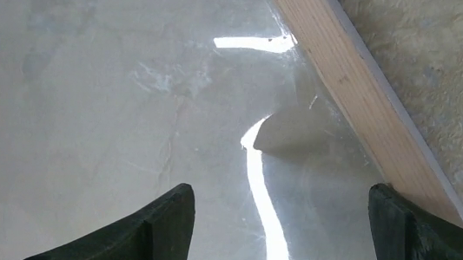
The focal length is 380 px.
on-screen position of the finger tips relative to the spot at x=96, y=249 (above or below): Above.
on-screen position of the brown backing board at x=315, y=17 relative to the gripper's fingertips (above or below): Above.
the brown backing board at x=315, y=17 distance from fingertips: 6.6 centimetres.
